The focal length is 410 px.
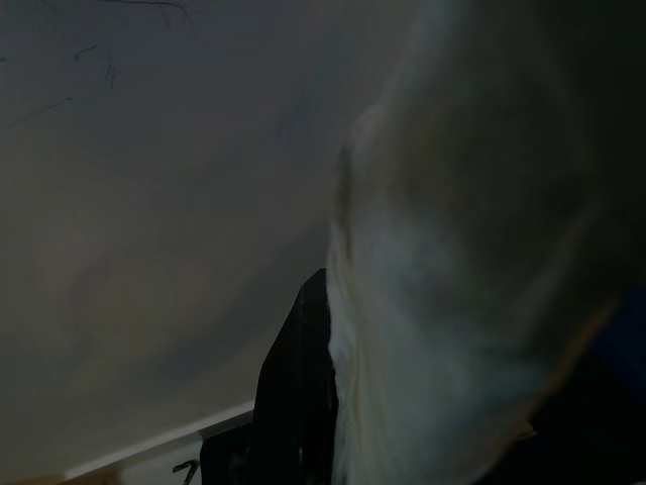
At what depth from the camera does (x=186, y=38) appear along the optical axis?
0.231m

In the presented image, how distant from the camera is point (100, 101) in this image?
245 millimetres

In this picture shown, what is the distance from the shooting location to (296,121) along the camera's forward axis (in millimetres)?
286

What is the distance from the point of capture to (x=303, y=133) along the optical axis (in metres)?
0.294

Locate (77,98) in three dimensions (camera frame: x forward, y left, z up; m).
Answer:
(0.241, 0.149, 0.084)

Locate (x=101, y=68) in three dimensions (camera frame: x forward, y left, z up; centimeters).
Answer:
(23.1, 12.9, 9.8)

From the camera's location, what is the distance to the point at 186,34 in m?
0.230

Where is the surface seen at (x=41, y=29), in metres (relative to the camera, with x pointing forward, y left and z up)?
(0.211, 0.149, 0.109)

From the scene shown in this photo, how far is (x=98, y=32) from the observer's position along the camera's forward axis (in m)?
0.218

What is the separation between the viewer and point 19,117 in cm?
24.1

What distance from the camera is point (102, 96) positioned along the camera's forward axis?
243mm

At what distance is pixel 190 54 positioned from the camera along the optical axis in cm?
23.8
